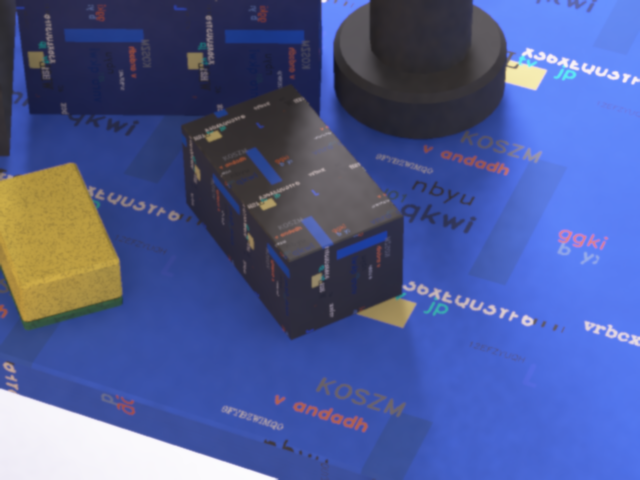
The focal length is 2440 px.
measured depth of the spot at pixel (65,110): 1.43 m
the sponge near (55,248) distance to camera: 1.31 m
distance from camera to the spot at pixel (192,33): 1.39 m
the box near (293,211) range from camera: 1.29 m
the spot at pixel (272,61) camera distance: 1.40 m
camera depth of the spot at pixel (471,312): 1.32 m
range the sponge near (55,248) to the box near (293,211): 0.13 m
real distance the spot at pixel (36,342) to the spot at pixel (192,33): 0.21 m
